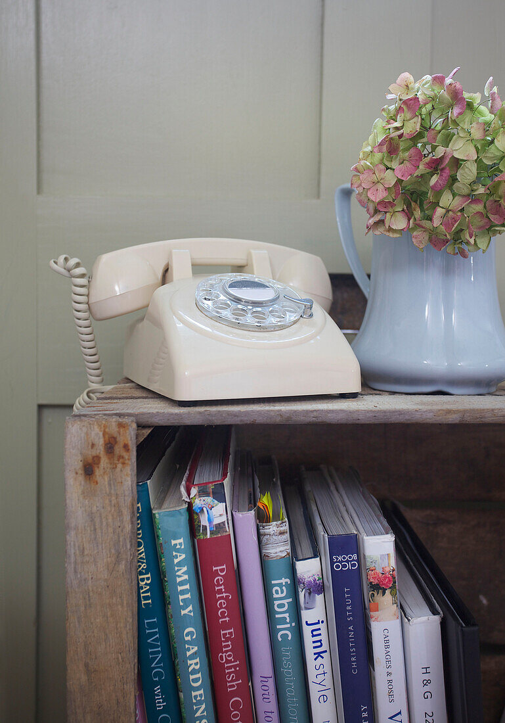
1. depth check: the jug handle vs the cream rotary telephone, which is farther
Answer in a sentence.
That would be the jug handle.
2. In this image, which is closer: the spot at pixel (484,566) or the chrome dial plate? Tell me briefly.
Closer: the chrome dial plate
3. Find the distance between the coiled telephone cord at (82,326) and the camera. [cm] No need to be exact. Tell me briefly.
Maybe 57 cm.
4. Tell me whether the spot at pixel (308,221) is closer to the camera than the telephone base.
no
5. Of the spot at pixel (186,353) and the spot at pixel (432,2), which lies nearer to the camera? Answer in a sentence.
That would be the spot at pixel (186,353).
